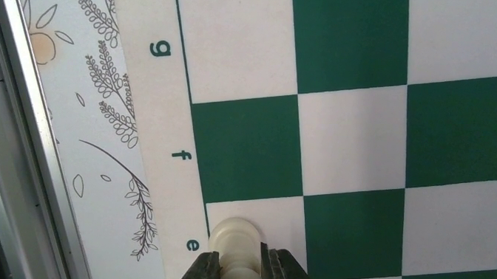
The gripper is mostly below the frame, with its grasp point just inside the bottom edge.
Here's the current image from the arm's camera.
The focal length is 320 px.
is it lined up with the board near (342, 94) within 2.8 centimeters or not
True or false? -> false
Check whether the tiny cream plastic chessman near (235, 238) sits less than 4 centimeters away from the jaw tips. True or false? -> true
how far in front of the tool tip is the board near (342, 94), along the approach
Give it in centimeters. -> around 3.6 centimeters
